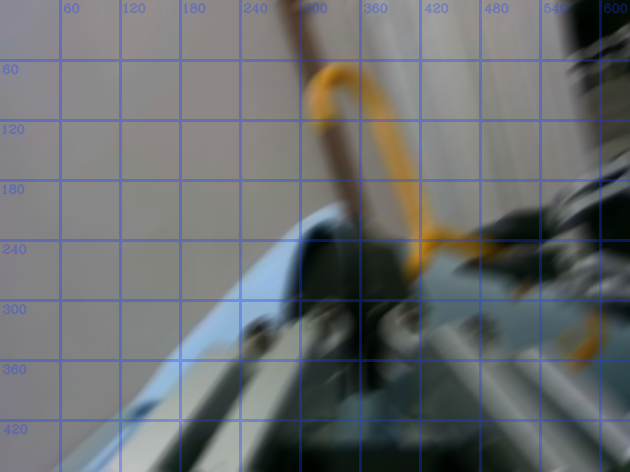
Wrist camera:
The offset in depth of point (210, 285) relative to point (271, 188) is -152 mm.
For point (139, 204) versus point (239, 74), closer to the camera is point (139, 204).
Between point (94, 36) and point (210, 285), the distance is 450 mm.
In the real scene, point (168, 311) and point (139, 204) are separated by 176 mm, point to point.
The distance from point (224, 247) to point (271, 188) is 189 mm.
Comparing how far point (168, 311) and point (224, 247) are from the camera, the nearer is point (168, 311).
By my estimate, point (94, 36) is 649 mm from the camera.
